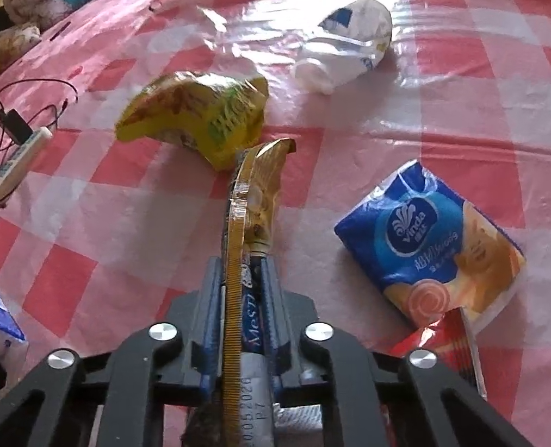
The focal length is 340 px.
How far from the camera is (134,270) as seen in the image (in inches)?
6.92

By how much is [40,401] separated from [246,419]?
0.053 m

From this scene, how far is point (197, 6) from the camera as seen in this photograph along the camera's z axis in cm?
34.3

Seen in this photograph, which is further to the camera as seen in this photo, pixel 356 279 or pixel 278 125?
pixel 278 125

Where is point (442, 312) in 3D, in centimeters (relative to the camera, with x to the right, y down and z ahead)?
(6.3, 3.5, 11.3)

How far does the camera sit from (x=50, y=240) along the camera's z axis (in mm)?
207

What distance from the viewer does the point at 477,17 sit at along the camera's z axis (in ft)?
0.688

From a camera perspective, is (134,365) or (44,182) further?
(44,182)

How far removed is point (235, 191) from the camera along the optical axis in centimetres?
13.1

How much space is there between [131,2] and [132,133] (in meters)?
1.046

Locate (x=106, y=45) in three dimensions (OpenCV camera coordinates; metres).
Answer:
(-0.431, -0.452, 0.692)

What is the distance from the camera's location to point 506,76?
17.3 centimetres

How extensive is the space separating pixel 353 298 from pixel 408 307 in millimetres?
26

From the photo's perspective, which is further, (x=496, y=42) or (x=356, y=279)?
(x=496, y=42)

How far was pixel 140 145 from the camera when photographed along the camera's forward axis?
0.231 m

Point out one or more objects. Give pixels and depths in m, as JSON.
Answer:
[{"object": "yellow snack bag", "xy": [200, 117], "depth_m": 0.182}, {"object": "crumpled white bag", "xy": [346, 46], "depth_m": 0.196}, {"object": "red wrapper", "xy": [445, 345], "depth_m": 0.101}, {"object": "long gold wrapper", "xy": [252, 204], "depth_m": 0.132}]

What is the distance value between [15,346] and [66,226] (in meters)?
0.113

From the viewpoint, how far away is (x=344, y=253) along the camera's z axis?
0.150 metres
